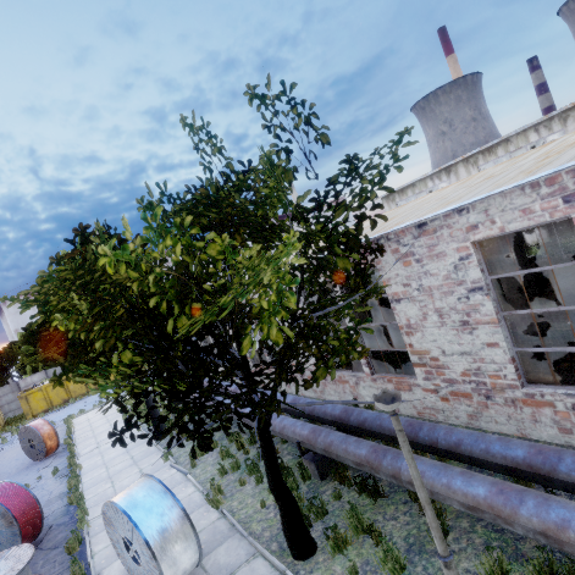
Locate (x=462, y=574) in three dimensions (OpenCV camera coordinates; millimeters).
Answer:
(2529, 4206, 5833)

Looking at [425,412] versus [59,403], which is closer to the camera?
[425,412]

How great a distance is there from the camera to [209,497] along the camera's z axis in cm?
925

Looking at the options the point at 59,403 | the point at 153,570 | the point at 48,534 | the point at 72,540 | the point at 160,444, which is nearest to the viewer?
the point at 153,570

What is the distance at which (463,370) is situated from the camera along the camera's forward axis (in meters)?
9.22

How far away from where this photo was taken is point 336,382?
13.5 metres

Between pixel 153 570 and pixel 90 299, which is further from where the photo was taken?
pixel 153 570

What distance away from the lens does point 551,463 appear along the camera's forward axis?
5.75 metres

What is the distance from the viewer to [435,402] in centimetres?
1021

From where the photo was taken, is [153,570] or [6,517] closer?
[153,570]

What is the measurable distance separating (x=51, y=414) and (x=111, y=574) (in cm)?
3115

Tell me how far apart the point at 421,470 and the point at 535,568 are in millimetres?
1732

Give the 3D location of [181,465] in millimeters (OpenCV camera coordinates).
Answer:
(-3667, 6116, 12976)

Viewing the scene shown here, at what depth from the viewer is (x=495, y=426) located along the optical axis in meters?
9.04

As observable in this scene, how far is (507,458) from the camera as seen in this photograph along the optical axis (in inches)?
246

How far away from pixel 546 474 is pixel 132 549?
720 centimetres

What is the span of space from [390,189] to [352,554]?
6164mm

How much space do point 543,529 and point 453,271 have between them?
195 inches

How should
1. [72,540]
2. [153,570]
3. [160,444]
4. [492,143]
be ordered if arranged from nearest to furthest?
[153,570] < [72,540] < [160,444] < [492,143]

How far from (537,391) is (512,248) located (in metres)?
4.10

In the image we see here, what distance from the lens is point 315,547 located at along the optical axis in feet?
23.6

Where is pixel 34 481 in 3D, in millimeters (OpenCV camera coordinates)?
(-11420, 8768, 16553)

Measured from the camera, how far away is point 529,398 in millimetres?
8185
